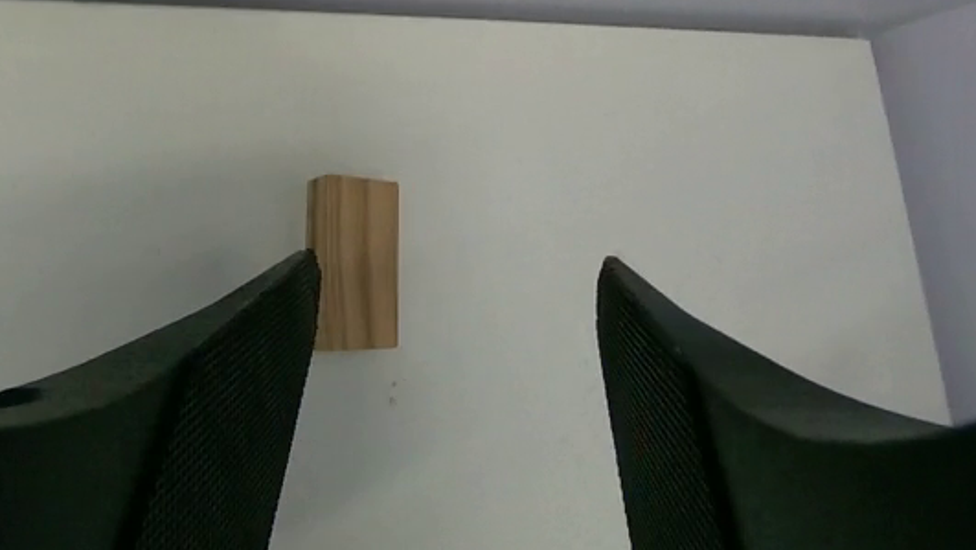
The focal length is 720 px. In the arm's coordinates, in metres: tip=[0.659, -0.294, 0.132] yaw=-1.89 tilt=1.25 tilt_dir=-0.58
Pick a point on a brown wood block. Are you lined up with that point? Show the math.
Brown wood block: at (351, 216)
Where the gripper would land if it went straight down: (250, 306)
Error right in the picture: about 0.028 m
Error up in the picture: about 0.032 m
Picture right, in the arm's axes = (cos(yaw), sin(yaw)) = (cos(-1.89), sin(-1.89)) = (-0.314, -0.949)
Picture up, in the arm's axes = (-sin(yaw), cos(yaw)) = (0.949, -0.314)
Move = error right * picture right + error up * picture up = 0.028 * (-0.314, -0.949) + 0.032 * (0.949, -0.314) = (0.022, -0.037) m
Target = tip + move = (0.659, -0.294) + (0.022, -0.037) = (0.681, -0.331) m
Length of the move = sqrt(0.022^2 + (-0.037)^2) = 0.043 m
Lined up (within 0.02 m)? 0.043 >= 0.02, so no
